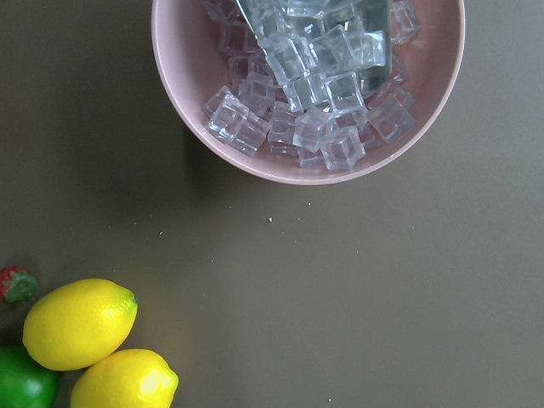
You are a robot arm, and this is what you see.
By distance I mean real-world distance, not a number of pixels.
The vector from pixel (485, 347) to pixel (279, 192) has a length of 9.5 inches.
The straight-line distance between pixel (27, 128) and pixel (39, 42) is 3.0 inches.
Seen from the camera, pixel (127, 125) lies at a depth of 13.7 inches.
